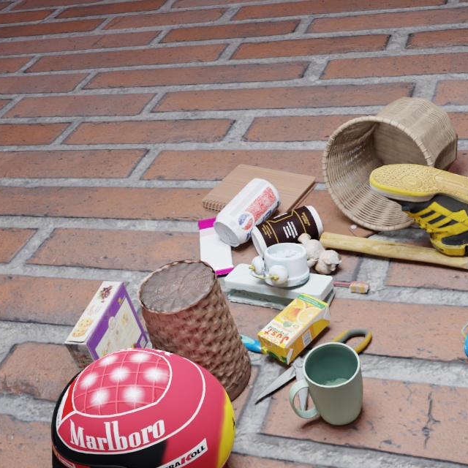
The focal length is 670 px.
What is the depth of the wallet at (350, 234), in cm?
133.8
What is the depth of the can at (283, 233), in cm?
131.6
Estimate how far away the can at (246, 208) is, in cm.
135.5
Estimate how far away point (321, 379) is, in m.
0.936
